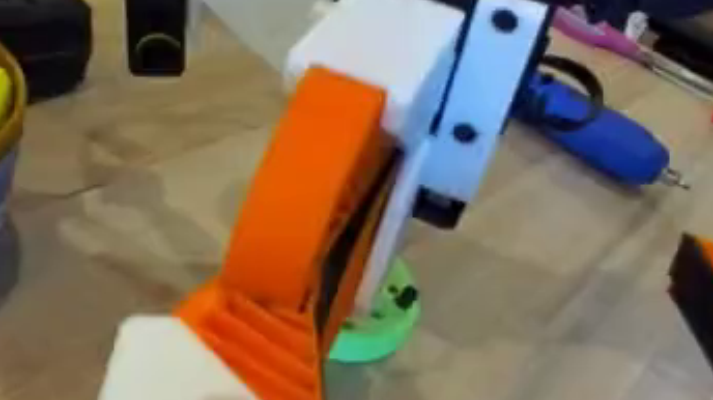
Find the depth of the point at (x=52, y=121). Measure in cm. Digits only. 44.8
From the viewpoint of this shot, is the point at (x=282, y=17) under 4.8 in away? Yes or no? no
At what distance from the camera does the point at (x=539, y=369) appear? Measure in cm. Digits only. 41.1
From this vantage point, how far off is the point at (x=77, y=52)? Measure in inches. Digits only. 17.9
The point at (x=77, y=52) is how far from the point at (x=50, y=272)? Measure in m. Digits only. 0.161
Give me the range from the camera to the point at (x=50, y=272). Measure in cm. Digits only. 35.5
